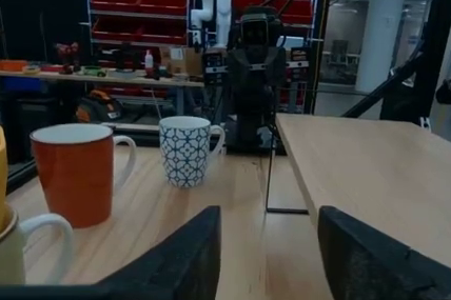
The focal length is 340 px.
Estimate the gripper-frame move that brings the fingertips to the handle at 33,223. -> 7.1 inches left, 3.2 inches down, 5.6 inches forward
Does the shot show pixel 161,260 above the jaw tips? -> No
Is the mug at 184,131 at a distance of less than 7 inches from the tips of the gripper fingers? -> No
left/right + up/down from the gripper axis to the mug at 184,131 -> 4.2 inches left, 3.0 inches down
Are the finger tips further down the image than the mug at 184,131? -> Yes
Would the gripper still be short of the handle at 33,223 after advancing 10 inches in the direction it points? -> No
